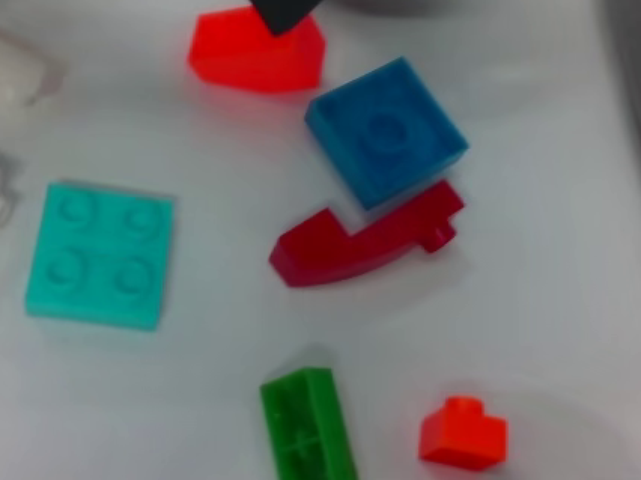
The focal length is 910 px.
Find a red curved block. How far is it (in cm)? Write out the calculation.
Position in the image: (313, 255)
Edge pixels: (271, 261), (457, 211)
Size in the image = √((457 - 271)² + (261 - 211)²) = 193 px
True size ≈ 5.0 cm
Distance = focal length · true size / size in the image = 910 · 5.0 / 193 = 23.6 cm
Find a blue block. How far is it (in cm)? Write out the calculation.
Position in the image: (379, 127)
Edge pixels: (351, 83), (421, 183)
Size in the image = √((421 - 351)² + (183 - 83)²) = 122 px
True size ≈ 3.3 cm
Distance = focal length · true size / size in the image = 910 · 3.3 / 122 = 24.6 cm
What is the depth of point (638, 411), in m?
0.24
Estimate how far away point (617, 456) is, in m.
0.23
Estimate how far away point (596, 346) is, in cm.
24.2
